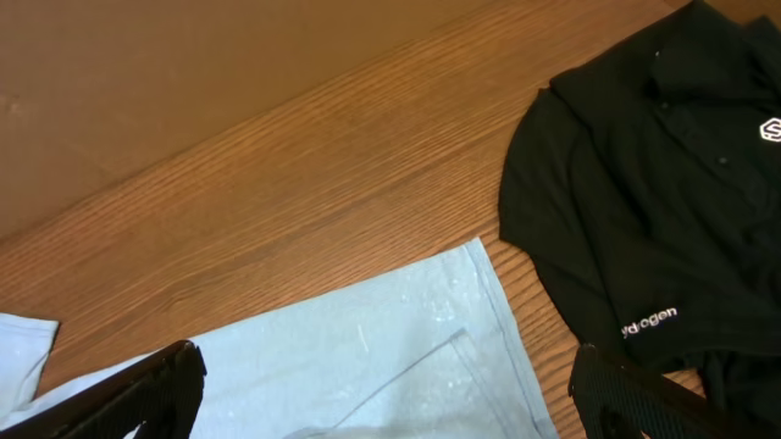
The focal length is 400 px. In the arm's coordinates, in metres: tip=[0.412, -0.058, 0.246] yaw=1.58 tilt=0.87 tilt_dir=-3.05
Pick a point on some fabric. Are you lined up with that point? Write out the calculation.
Fabric: pixel (388, 359)
Spot straight below the gripper: (416, 391)
Error right in the image ≈ -0.023 m
Error up in the image ≈ 0.025 m
Image right, in the arm's axes = (cos(yaw), sin(yaw)) = (cos(1.58), sin(1.58)) = (-0.009, 1.000)
Image up, in the arm's axes = (-sin(yaw), cos(yaw)) = (-1.000, -0.009)
Move = error right × image right + error up × image up = -0.023 × (-0.009, 1.000) + 0.025 × (-1.000, -0.009) = (-0.025, -0.023) m
Target = tip + move = (0.412, -0.058) + (-0.025, -0.023) = (0.387, -0.081) m
Length of the move = √((-0.025)² + (-0.023)²) = 0.034 m
Lined up (within 0.02 m)? 0.034 ≥ 0.02, so no
